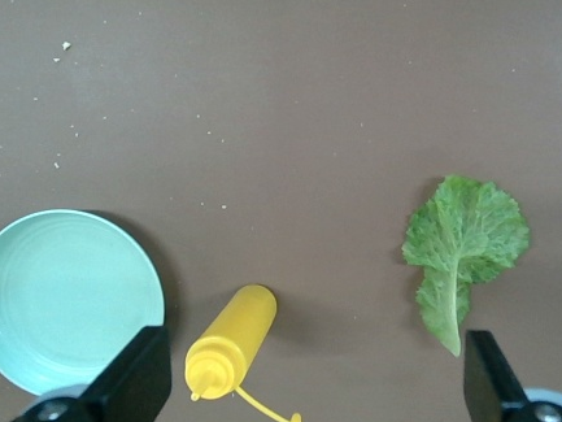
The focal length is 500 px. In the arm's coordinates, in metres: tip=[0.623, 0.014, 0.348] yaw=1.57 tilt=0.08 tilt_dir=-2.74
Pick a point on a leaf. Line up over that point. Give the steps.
Leaf: at (464, 251)
Going straight down, the gripper lands at: (352, 202)
Error right in the image ~ 0.110 m
Error up in the image ~ -0.047 m
Image right, in the arm's axes = (cos(yaw), sin(yaw)) = (cos(1.57), sin(1.57)) = (0.001, 1.000)
Image up, in the arm's axes = (-sin(yaw), cos(yaw)) = (-1.000, 0.001)
Move = error right * image right + error up * image up = 0.110 * (0.001, 1.000) + (-0.047) * (-1.000, 0.001) = (0.047, 0.110) m
Target = tip + move = (0.623, 0.014) + (0.047, 0.110) = (0.670, 0.124) m
Length of the move = sqrt(0.047**2 + 0.110**2) = 0.120 m
Lined up to begin with (within 0.02 m)? 0.120 >= 0.02, so no
